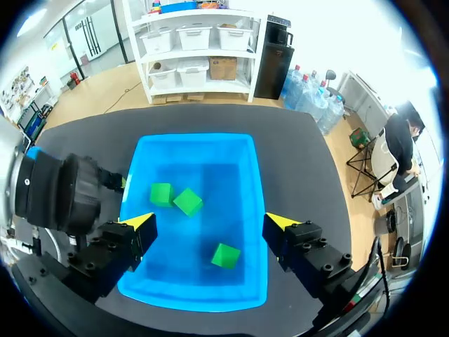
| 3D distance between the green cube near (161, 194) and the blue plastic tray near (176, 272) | 121 millimeters |
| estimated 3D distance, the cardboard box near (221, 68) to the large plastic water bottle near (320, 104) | 1020 millimeters |
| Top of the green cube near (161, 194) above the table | 36 millimeters |
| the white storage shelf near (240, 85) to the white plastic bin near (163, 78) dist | 792 millimeters |
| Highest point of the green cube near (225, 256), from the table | 38 millimeters |
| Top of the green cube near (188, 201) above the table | 37 millimeters |
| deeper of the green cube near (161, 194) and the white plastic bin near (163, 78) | the white plastic bin |
